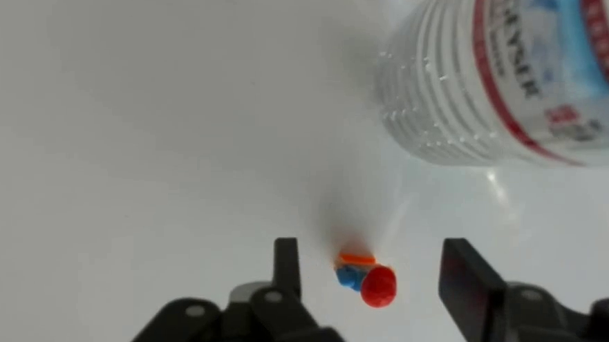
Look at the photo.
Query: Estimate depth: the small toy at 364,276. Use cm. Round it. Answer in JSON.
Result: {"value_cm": 18}
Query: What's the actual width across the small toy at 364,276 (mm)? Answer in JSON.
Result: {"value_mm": 13}
